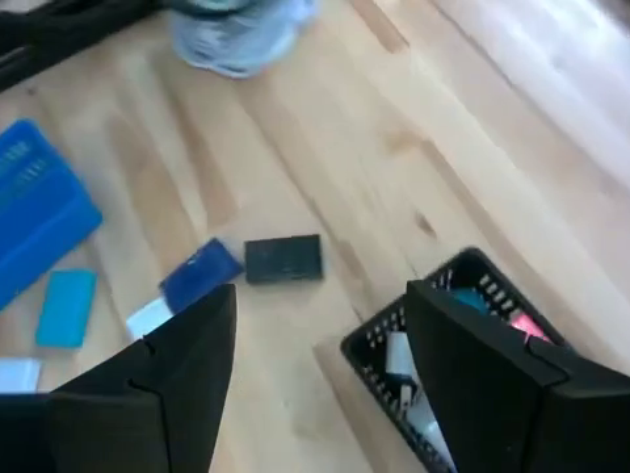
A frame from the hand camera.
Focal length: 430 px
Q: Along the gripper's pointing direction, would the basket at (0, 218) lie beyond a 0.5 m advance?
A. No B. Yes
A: A. No
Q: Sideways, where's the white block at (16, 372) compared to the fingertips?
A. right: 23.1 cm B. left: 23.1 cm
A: B. left: 23.1 cm
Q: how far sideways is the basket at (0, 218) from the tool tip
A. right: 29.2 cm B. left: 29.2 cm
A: B. left: 29.2 cm
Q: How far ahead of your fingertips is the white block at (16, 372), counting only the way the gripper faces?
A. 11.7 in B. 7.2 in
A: B. 7.2 in
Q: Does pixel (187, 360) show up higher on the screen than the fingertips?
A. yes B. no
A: B. no
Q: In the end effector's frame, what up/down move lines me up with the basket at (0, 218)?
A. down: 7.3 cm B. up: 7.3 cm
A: A. down: 7.3 cm
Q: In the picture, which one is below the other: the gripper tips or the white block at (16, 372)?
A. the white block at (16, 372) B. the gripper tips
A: A. the white block at (16, 372)
